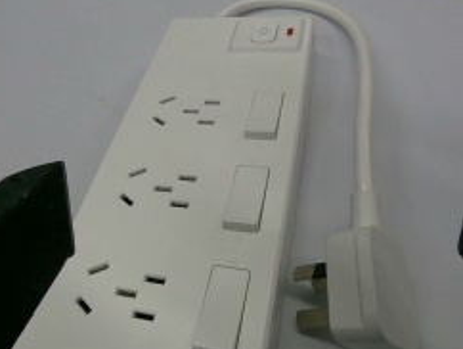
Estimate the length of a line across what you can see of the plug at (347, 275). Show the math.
Real size ≈ 3.3 cm
Opposite edges: (311, 280), (406, 268)
Size in the image = √((406 - 311)² + (280 - 268)²) = 96 px
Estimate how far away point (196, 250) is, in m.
0.152
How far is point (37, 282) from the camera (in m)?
0.078
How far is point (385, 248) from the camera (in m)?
0.137
